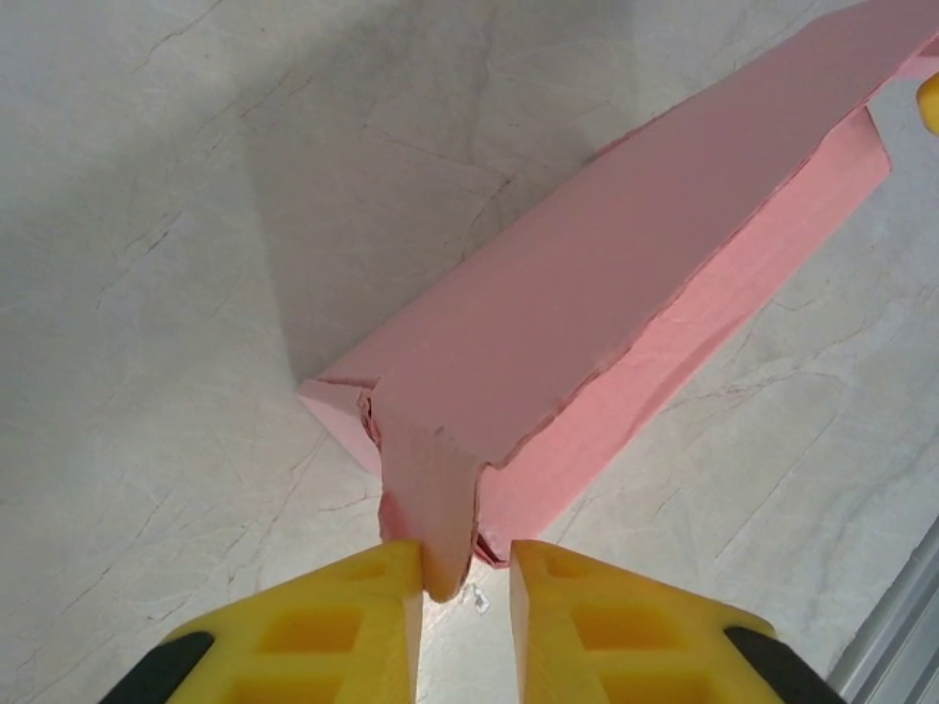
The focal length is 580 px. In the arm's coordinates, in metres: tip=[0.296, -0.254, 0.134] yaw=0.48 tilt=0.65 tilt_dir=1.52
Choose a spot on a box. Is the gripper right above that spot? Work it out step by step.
Box: at (633, 279)
Where the gripper would land: (346, 484)
Offset right in the image ~ 0.021 m
Offset up in the image ~ 0.045 m
Image right, in the arm's axes = (cos(yaw), sin(yaw)) = (cos(0.48), sin(0.48)) = (0.887, 0.462)
Image up, in the arm's axes = (-sin(yaw), cos(yaw)) = (-0.462, 0.887)
Move = offset right * image right + offset up * image up = 0.021 * (0.887, 0.462) + 0.045 * (-0.462, 0.887) = (-0.002, 0.050) m
New position = tip + move = (0.296, -0.254) + (-0.002, 0.050) = (0.294, -0.204) m
Length of the move = sqrt((-0.002)**2 + 0.050**2) = 0.050 m
Lined up (within 0.02 m)? 0.050 >= 0.02, so no
